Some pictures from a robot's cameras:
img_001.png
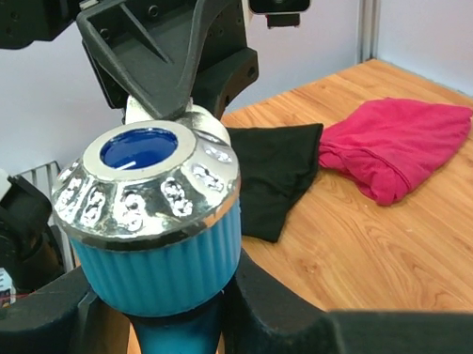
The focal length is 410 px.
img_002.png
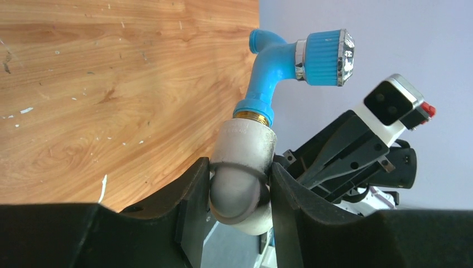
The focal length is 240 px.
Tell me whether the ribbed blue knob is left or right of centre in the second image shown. Right.
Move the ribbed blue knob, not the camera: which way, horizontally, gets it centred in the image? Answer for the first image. Right.
